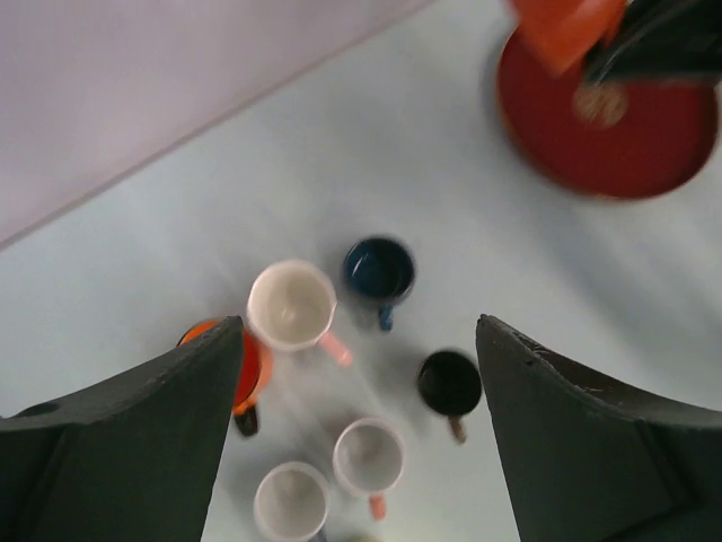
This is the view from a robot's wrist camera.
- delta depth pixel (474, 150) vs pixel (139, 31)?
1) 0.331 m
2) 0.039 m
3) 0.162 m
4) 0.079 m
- 3
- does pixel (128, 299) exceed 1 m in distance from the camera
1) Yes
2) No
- 2
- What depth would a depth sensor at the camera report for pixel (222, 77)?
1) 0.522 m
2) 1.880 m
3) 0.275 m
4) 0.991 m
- 1
